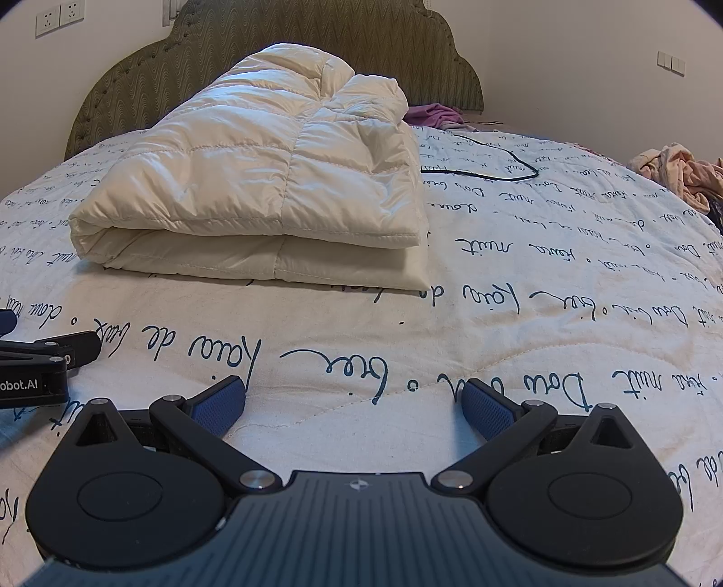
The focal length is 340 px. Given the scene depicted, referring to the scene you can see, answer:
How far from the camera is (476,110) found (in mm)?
1784

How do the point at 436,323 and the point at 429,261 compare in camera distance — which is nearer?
the point at 436,323

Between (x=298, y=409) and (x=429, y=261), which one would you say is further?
(x=429, y=261)

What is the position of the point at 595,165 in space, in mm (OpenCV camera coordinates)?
(396, -228, 425)

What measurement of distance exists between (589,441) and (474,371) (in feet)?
0.30

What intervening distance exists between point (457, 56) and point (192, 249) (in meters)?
1.95

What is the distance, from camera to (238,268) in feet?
0.64

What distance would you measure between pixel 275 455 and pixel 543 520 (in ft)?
0.34

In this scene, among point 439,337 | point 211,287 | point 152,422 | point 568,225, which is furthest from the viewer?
point 568,225

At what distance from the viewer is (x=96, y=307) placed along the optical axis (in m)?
0.17

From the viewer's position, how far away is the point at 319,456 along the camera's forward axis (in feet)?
0.39

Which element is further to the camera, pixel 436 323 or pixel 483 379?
pixel 436 323

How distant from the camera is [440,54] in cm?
137.2

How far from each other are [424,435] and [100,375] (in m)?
0.17

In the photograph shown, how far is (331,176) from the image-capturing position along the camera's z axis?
0.620 feet

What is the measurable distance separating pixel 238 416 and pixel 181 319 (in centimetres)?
7.7

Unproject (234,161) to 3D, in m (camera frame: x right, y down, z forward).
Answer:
(-0.076, -0.087, 0.186)

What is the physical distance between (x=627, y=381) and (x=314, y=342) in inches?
6.87

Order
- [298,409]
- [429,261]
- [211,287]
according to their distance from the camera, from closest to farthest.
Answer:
1. [298,409]
2. [211,287]
3. [429,261]

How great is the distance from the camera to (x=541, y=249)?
246mm

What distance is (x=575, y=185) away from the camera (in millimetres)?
399

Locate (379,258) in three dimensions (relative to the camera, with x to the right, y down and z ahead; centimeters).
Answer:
(1.2, -2.5, 19.1)

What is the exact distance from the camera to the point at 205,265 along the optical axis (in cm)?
19.3
